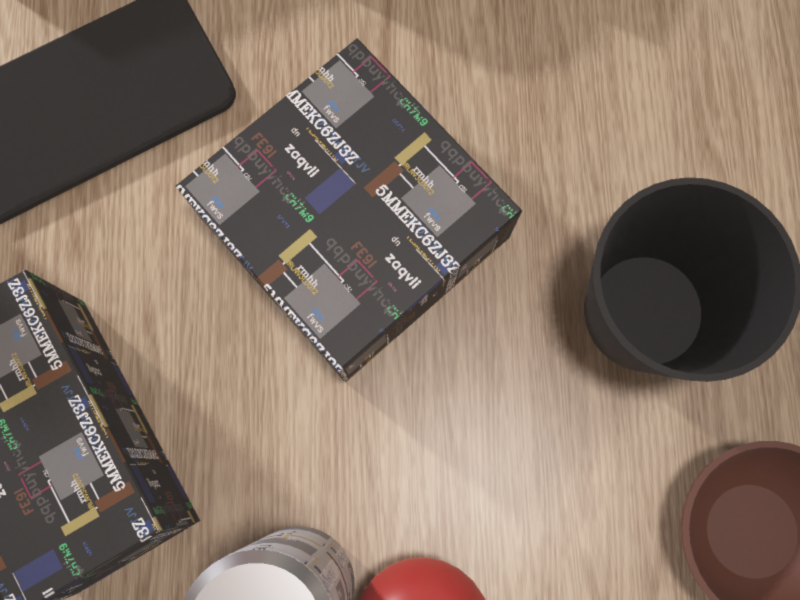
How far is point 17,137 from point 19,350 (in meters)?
0.141

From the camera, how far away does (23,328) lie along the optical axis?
14.29 inches

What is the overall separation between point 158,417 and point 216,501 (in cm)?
5.0

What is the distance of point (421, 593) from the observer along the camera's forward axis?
1.187 ft

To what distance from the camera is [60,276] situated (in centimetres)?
44.1

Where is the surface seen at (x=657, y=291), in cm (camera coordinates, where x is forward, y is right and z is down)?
(43.7, 13.0, -0.4)

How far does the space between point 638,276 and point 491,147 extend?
10.1 cm

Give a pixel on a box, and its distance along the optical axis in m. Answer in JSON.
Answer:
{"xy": [351, 207], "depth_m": 0.397}

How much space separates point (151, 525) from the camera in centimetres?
34.8

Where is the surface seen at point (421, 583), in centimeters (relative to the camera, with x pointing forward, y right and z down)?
(36.5, 0.9, 12.0)

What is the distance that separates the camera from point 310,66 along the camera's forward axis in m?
0.464

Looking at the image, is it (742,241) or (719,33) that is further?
(719,33)

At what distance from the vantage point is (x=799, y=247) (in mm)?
446

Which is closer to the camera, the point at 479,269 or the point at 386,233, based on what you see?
the point at 386,233

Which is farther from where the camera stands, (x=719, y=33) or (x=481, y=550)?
(x=719, y=33)

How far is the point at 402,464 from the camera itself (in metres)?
0.423

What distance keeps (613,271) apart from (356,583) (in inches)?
7.84

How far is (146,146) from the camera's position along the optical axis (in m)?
0.449
